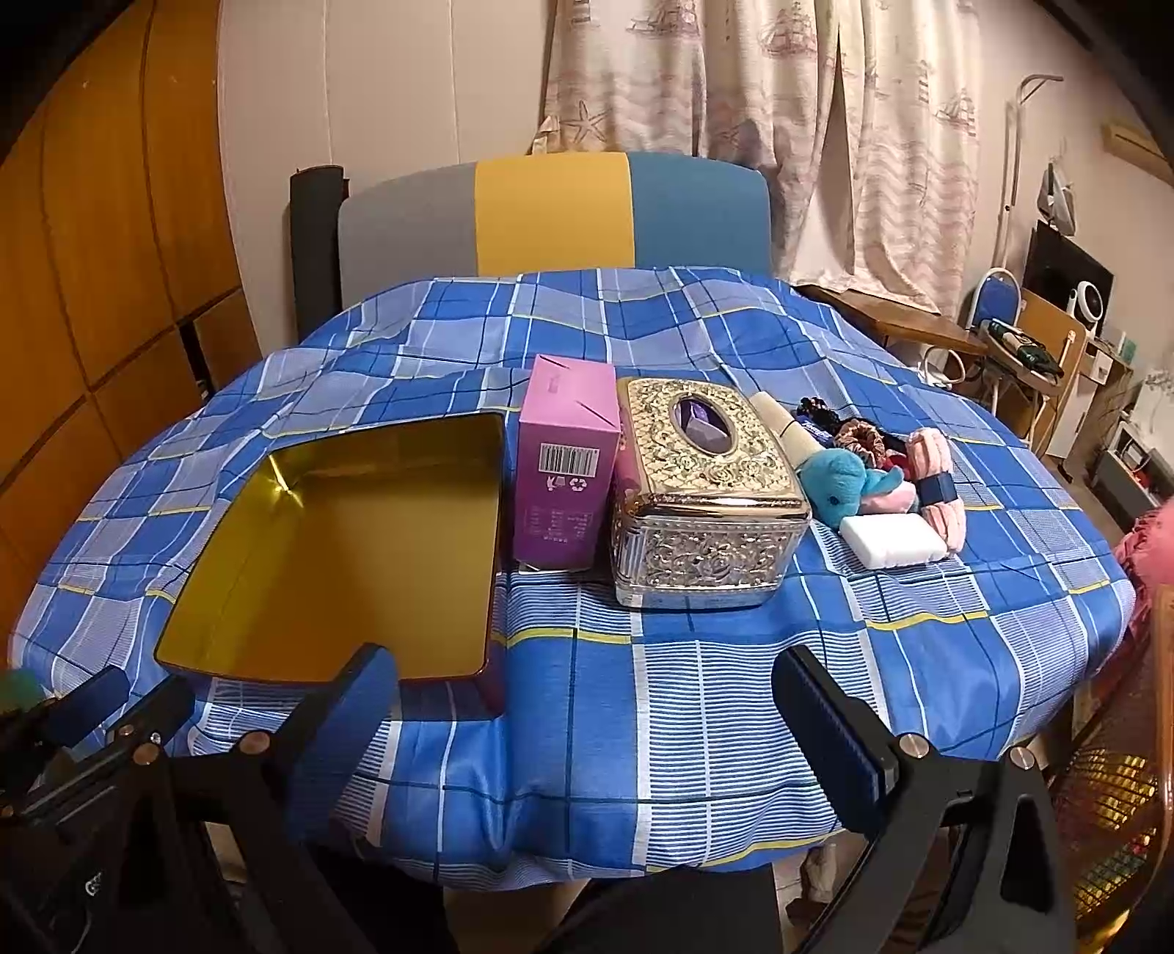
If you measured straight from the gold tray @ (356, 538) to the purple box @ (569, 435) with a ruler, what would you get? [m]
Around 0.234 meters.
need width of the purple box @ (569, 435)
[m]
Around 0.057 meters.
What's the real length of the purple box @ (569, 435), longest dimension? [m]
Around 0.152 meters.
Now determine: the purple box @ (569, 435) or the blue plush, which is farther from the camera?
The blue plush.
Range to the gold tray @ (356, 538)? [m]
Around 0.368 meters.
